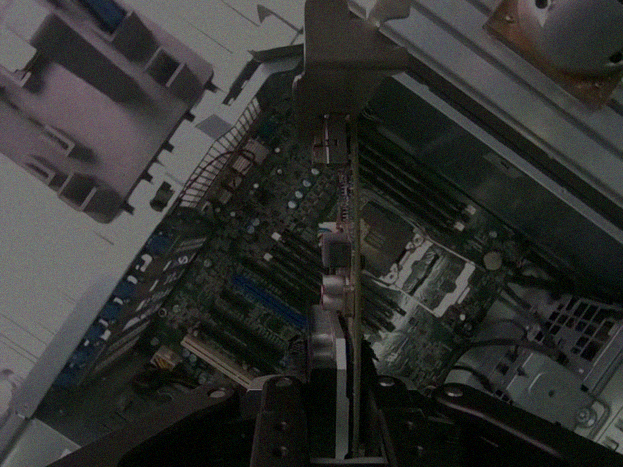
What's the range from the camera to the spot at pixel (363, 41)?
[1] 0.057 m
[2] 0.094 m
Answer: [2]
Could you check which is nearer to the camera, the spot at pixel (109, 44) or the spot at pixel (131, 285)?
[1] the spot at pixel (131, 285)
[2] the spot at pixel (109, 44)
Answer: [1]
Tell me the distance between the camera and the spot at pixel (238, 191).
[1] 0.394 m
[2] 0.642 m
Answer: [1]
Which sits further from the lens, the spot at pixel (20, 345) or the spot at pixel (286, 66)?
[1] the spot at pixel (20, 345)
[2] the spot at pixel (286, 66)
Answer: [1]
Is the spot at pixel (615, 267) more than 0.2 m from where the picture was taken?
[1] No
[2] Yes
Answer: [2]
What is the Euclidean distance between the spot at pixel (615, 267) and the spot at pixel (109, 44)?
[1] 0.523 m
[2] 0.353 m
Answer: [1]
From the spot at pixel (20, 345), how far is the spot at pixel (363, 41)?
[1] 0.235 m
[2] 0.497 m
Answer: [2]
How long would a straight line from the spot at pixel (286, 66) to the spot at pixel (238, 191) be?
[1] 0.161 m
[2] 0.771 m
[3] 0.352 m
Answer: [1]
